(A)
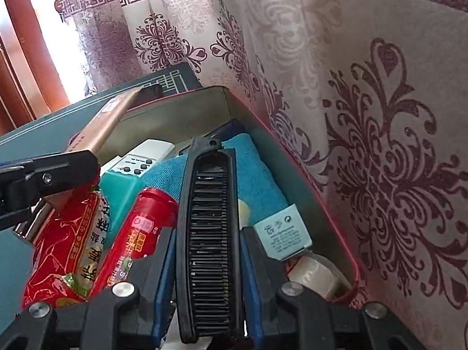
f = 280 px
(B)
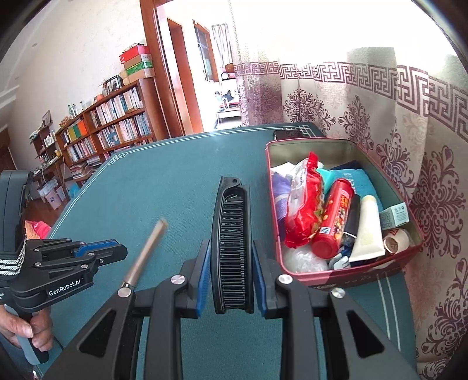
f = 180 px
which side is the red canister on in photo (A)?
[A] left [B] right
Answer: A
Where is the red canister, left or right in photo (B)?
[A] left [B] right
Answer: B
